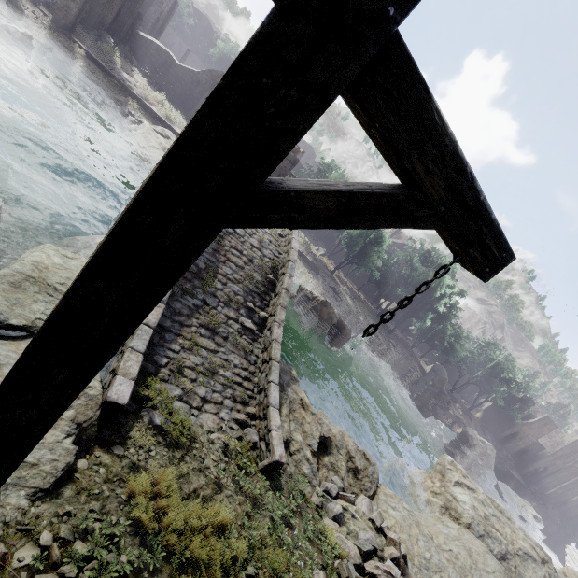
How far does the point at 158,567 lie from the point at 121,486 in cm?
117

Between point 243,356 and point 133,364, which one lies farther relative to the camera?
point 243,356

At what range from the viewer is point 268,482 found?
6.47 metres

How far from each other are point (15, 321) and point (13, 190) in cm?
698

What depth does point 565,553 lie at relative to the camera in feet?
152

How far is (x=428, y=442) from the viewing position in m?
28.5

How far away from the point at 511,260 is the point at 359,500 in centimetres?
962

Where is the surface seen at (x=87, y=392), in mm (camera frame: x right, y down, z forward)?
(-3212, 1652, 4714)

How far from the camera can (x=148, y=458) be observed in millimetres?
5041

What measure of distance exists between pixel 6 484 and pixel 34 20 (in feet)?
87.3

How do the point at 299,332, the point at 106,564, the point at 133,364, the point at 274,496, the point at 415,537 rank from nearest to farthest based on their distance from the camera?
the point at 106,564
the point at 133,364
the point at 274,496
the point at 415,537
the point at 299,332

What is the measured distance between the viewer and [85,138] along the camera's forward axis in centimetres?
1583

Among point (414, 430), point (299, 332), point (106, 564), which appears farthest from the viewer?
point (414, 430)

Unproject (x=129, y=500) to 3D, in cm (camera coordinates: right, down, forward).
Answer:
(-227, 300, 421)

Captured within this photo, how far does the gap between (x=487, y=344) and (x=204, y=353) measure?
55454mm

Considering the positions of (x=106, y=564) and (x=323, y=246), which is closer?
(x=106, y=564)

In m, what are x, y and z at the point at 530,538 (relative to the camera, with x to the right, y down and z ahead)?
(11.74, 12.11, 14.58)

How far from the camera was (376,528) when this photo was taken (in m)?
7.92

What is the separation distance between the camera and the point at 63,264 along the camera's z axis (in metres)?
6.59

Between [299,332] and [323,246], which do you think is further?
[323,246]

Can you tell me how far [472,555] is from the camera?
10728 millimetres

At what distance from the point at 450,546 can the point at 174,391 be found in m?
10.6

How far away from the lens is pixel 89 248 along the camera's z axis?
864 centimetres
